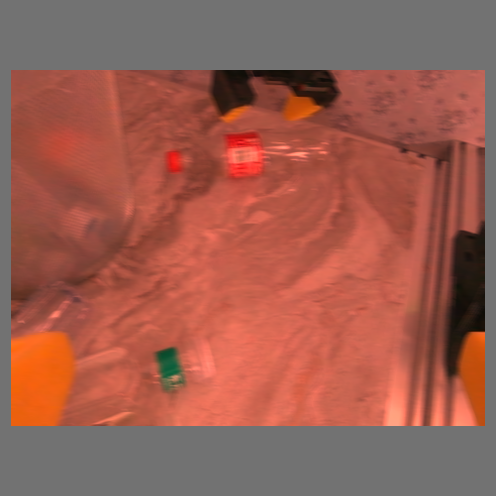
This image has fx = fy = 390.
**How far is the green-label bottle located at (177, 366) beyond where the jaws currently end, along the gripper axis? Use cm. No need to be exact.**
around 18 cm

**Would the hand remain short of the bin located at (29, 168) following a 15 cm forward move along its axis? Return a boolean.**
true

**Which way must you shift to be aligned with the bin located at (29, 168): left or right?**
left

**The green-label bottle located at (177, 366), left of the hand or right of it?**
left

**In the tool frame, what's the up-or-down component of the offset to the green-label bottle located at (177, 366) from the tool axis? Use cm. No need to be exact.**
down: 20 cm

